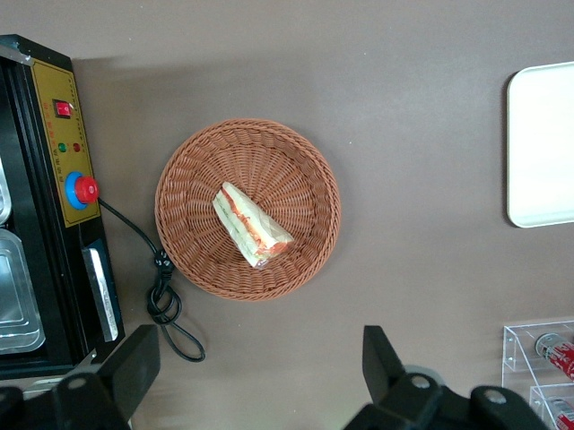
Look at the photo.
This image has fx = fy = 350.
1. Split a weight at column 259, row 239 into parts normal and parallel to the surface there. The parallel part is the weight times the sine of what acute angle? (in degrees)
42 deg
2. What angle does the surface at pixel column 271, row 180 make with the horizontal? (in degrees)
2 deg
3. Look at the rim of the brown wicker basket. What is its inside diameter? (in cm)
27 centimetres
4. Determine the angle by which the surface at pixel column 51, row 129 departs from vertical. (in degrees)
2 deg
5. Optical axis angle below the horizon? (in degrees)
79 deg
